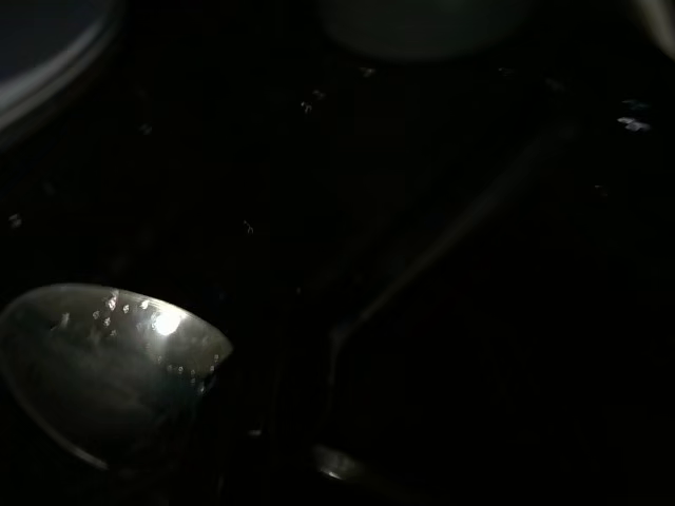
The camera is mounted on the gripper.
### Point (431,256) and point (145,481): which is further from the camera?
[A] point (145,481) [B] point (431,256)
[B]

### Point (126,483) and point (512,182): which is further from the camera?
[A] point (512,182) [B] point (126,483)
[A]

### Point (316,450) and point (542,131): which is further from the camera?
[A] point (542,131) [B] point (316,450)
[A]

### How far off is point (557,151) from whoever took this picture?
[A] 0.260 m [B] 0.495 m [C] 0.137 m [D] 0.072 m
[C]

### Distance, point (512,182) to point (126,483)?
[A] 0.213 m [B] 0.081 m [C] 0.132 m
[C]

